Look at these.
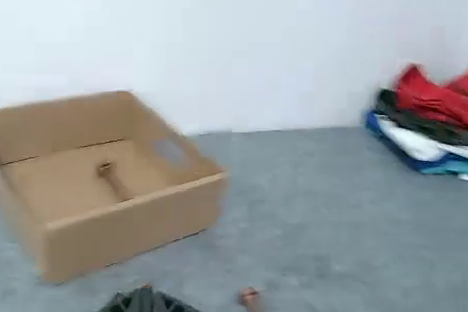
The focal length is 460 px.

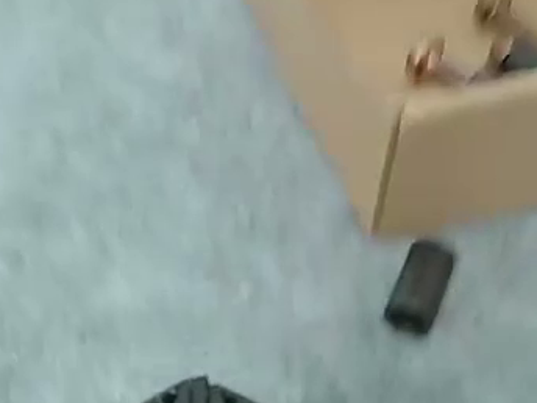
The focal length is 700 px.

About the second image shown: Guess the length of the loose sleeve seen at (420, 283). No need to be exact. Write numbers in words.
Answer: Four centimetres.
